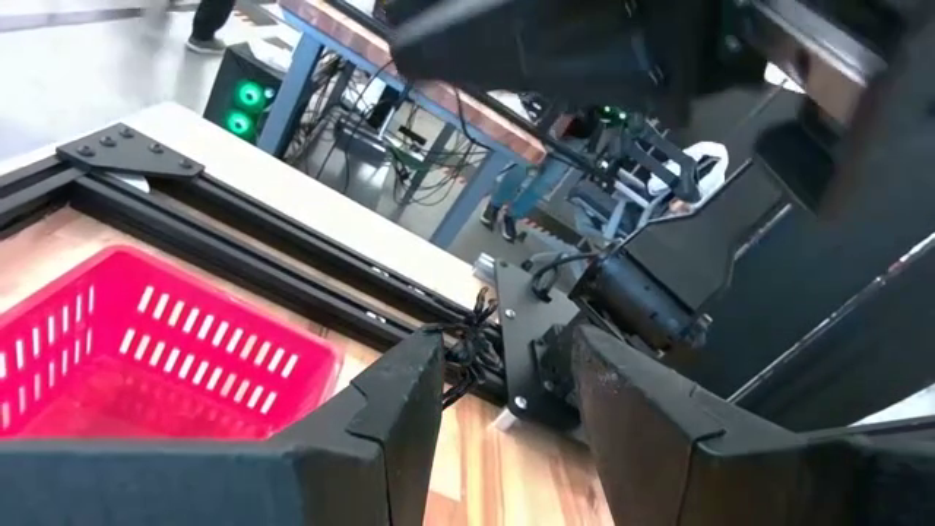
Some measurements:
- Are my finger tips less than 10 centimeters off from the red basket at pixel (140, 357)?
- no
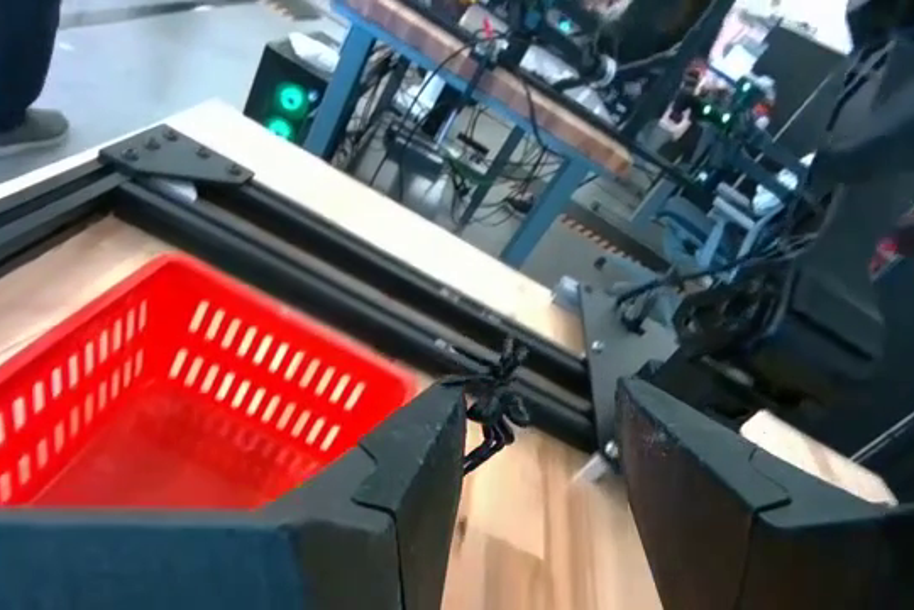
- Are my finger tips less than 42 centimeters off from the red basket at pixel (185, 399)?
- yes
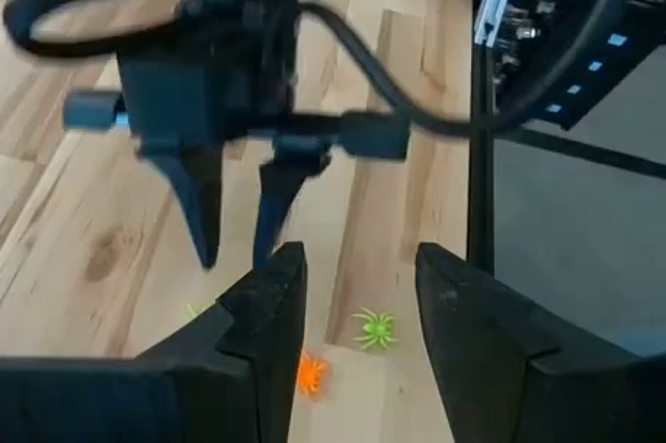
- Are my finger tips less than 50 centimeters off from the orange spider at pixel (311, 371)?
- yes
